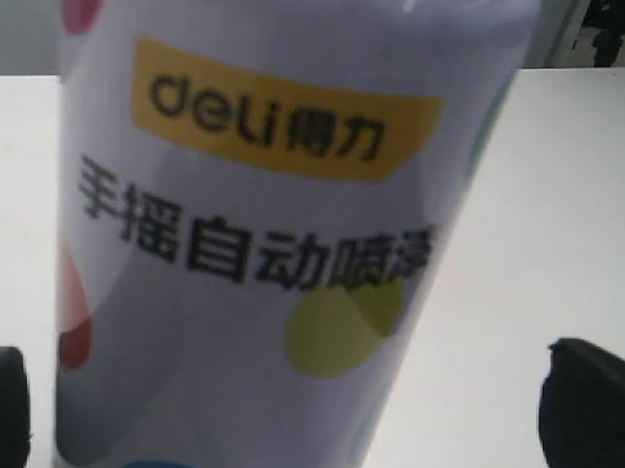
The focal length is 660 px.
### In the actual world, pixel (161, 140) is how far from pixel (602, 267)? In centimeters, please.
About 27.5 centimeters apart.

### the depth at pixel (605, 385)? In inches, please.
Maybe 3.7 inches.

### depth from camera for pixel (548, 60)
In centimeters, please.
I'd say 108.3 centimeters.

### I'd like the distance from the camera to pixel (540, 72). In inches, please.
That's 22.4 inches.

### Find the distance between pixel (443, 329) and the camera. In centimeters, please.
About 23.8 centimeters.

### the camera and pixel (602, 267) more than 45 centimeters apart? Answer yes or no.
No.

